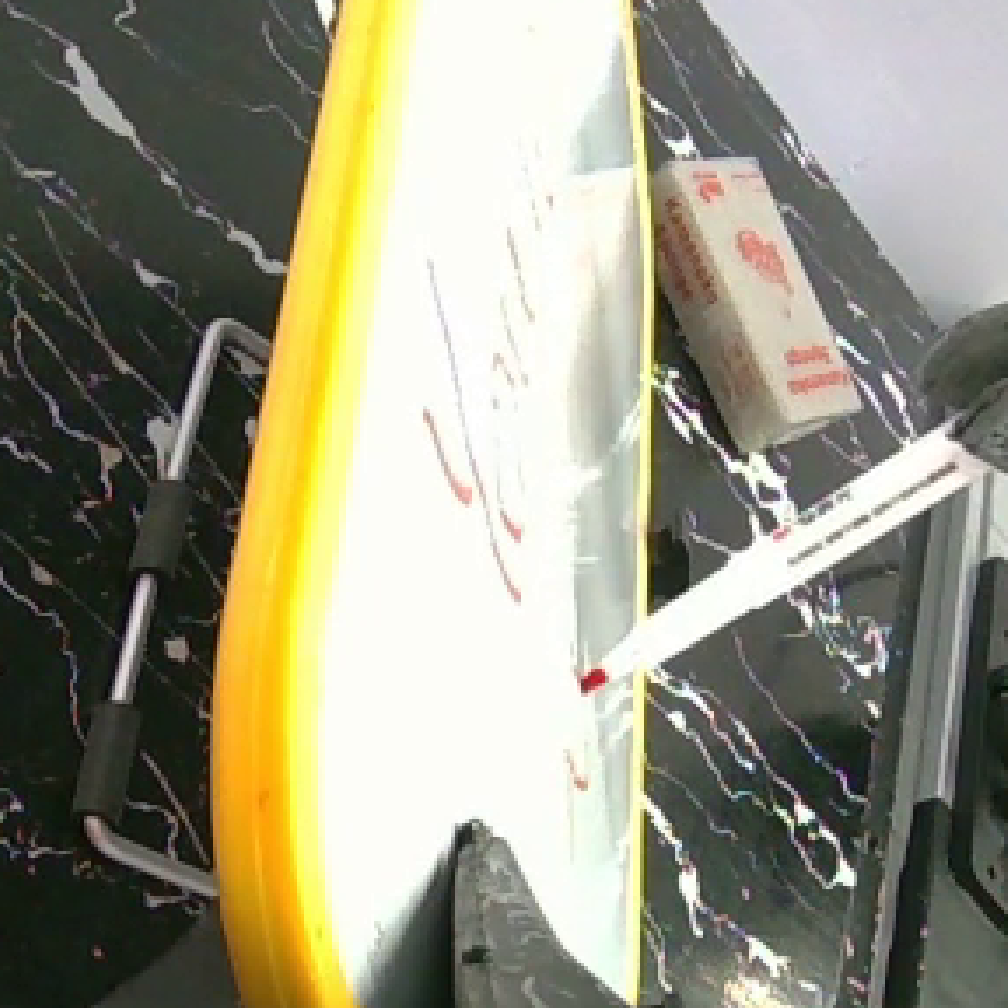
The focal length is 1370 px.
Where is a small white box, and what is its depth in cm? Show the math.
Pixel: (736, 281)
Endpoints: (682, 162), (801, 431)
Size in pixels = √((801 - 682)² + (431 - 162)²) = 294 px
Real size ≈ 11.4 cm
Distance = focal length · real size / size in pixels = 1370 · 11.4 / 294 = 53.1 cm
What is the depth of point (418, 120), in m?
0.119
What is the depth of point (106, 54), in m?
0.365
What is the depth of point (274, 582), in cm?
9.0
